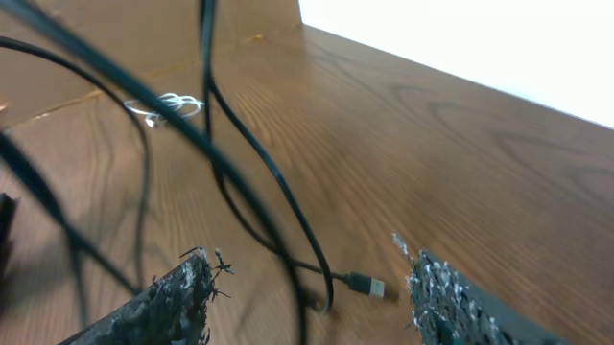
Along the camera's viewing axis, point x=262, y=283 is 0.307 meters out.
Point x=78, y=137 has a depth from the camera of 0.619 meters.
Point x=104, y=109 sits 0.701 meters from the camera.
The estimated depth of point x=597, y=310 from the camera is 0.239 meters.
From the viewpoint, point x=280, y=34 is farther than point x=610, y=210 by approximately 0.597 meters.
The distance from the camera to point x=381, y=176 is 0.390 meters.
